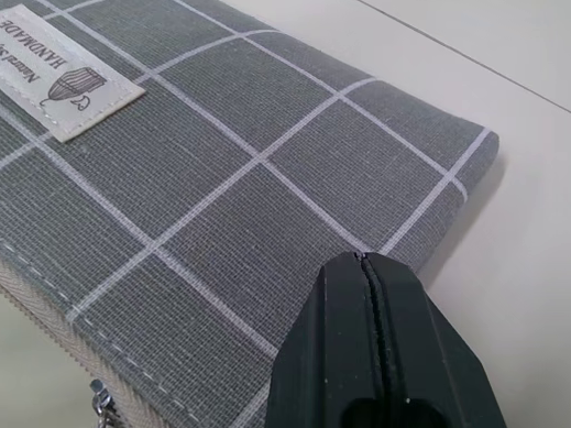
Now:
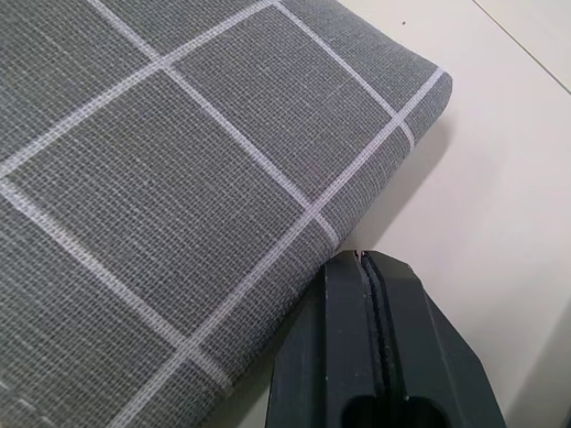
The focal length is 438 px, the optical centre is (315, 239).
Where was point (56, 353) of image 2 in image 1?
moved
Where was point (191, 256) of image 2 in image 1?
moved
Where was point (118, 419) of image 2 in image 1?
moved
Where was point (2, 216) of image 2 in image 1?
moved
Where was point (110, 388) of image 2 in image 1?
moved
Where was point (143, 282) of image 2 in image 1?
moved
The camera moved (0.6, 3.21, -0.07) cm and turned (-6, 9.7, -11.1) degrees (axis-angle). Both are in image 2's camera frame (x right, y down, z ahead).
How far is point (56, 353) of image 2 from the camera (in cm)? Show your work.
In image 1: it moved, so can't triangulate
Estimated depth ~ 6.3 cm
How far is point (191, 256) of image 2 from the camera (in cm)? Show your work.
In image 1: it moved, so can't triangulate
Estimated depth ~ 7.4 cm
